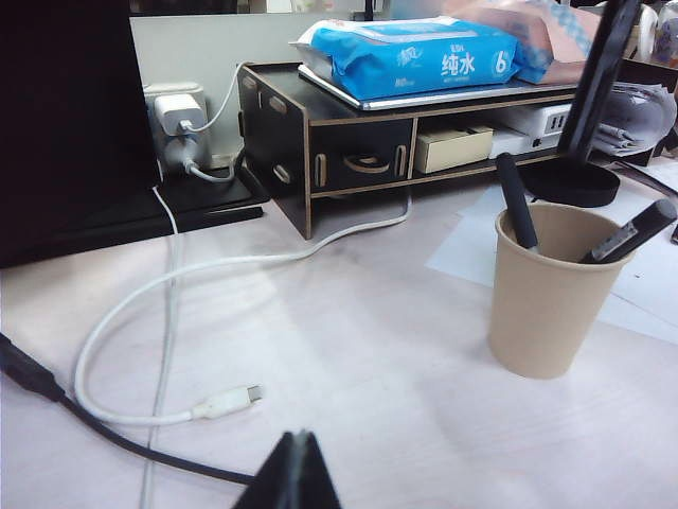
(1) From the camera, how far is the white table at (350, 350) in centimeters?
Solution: About 32.1 centimeters
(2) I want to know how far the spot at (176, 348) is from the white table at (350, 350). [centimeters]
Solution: About 11.4 centimeters
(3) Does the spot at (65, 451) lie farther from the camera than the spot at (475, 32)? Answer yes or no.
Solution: No
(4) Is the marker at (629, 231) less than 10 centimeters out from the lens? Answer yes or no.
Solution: No
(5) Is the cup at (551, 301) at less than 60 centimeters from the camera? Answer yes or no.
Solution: Yes
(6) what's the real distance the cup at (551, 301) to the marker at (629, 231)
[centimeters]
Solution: About 5.4 centimeters
